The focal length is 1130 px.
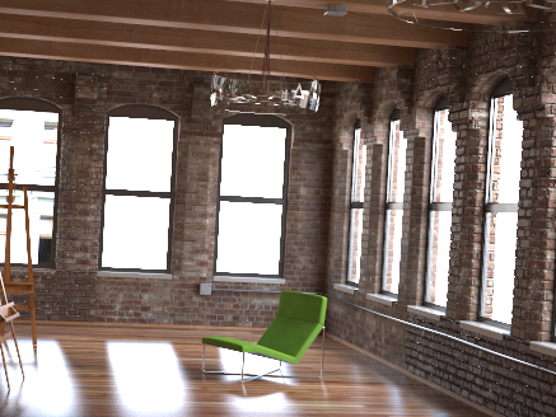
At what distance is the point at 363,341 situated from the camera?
12.9 meters

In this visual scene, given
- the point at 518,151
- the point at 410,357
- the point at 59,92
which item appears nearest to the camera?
the point at 518,151

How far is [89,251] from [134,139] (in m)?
1.55

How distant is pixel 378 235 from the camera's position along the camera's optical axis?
12.9 m

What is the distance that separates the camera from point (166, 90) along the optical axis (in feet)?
47.1

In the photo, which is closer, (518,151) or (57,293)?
(518,151)

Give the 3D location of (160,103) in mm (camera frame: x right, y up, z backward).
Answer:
(-1490, 1333, -14338)

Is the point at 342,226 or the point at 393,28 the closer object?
the point at 393,28

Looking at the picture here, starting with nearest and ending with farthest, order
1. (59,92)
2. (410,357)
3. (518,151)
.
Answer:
(518,151), (410,357), (59,92)

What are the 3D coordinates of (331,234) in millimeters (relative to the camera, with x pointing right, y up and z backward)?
(691, -340, -14628)

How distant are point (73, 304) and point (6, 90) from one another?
2791 millimetres

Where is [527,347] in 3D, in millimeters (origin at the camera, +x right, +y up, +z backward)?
(1899, -1062, -8604)

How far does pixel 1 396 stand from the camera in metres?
8.79

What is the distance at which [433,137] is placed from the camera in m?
11.4

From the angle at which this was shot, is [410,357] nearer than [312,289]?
Yes

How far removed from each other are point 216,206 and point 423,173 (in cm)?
396

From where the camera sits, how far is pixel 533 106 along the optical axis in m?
8.69

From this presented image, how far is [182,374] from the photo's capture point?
10.5 meters

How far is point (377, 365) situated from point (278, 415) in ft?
11.1

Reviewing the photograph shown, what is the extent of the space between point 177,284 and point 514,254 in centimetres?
608

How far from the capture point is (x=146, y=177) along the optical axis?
14.5 metres

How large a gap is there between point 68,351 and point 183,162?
3.67m

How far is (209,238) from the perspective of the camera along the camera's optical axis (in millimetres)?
14554
